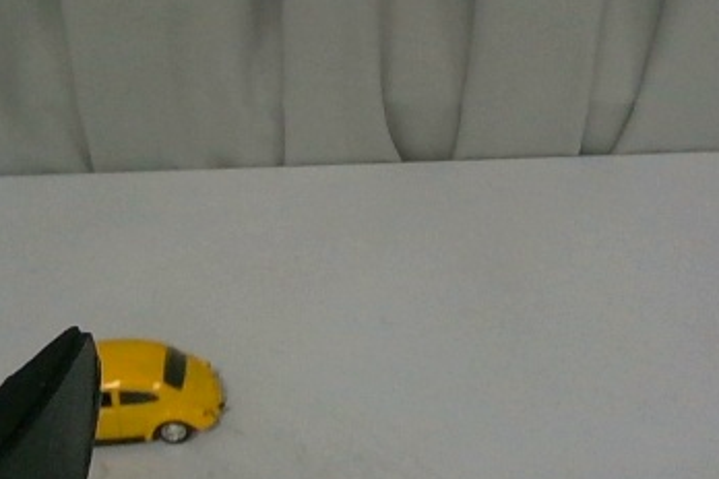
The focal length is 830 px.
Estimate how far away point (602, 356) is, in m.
0.457
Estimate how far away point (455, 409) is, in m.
0.423
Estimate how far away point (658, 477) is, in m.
0.387
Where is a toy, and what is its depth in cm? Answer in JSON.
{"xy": [160, 391], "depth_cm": 37.4}
